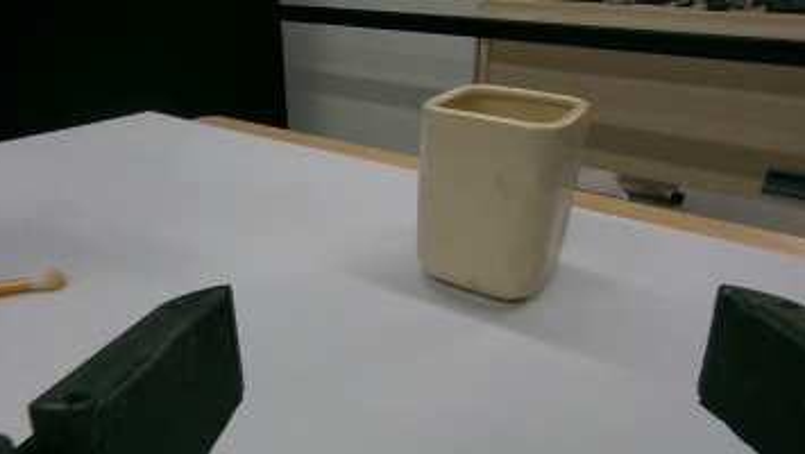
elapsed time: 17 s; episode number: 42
Q: Width of the cup at pixel <502, 189> please. Tell me briefly.
A: roughly 3.4 inches
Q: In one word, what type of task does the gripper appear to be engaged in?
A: Manipulation
Q: How big is the cup at pixel <502, 189> along its longest side? Tell me briefly.
A: 5.1 inches or so.
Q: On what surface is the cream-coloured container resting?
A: On the white tabletop
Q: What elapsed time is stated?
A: 17 s
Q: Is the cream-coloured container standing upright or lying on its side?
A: The container is standing upright.
